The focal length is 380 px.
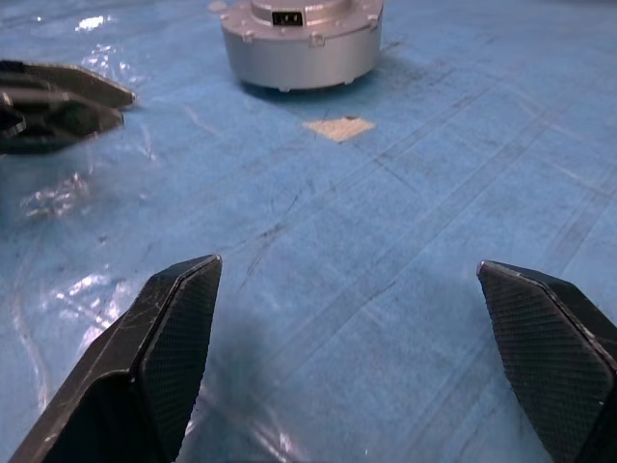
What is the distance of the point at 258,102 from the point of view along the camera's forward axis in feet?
0.706

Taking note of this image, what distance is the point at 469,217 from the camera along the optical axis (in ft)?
0.458

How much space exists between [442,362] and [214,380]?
6.0 centimetres

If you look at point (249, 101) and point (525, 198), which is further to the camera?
point (249, 101)

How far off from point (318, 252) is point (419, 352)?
0.155ft

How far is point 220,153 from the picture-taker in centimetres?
17.9

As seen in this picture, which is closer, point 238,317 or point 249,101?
point 238,317

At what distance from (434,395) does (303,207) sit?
0.082 metres

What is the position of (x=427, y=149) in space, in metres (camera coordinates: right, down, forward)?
(0.056, -0.038, 0.173)

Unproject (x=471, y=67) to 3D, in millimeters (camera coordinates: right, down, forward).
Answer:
(103, -103, 231)

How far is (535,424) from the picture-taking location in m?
0.077

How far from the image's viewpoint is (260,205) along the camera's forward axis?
15.1cm

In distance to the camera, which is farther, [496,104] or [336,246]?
[496,104]

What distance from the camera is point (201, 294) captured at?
0.281 ft

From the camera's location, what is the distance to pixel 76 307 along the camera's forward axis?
11.8 cm

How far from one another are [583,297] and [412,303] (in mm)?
47

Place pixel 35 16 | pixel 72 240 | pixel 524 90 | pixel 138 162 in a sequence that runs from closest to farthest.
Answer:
pixel 72 240 → pixel 138 162 → pixel 524 90 → pixel 35 16

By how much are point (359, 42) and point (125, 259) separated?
6.13 inches

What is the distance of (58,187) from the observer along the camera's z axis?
0.546 ft

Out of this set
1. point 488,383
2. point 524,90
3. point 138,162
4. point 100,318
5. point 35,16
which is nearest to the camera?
point 488,383

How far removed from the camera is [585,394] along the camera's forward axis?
0.063 meters

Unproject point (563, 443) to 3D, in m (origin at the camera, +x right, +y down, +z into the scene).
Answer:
(0.046, 0.038, 0.067)

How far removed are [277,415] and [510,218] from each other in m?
0.106
